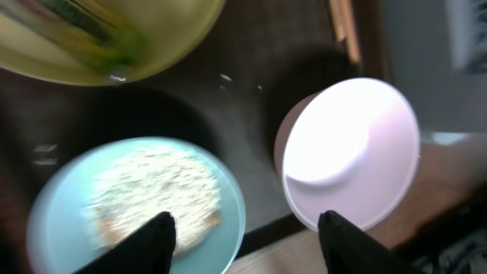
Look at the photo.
What's the remaining forward stroke to the light blue bowl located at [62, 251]?
Answer: approx. 1.4 inches
Does the light blue bowl lie left or right of the jaws?
Answer: left
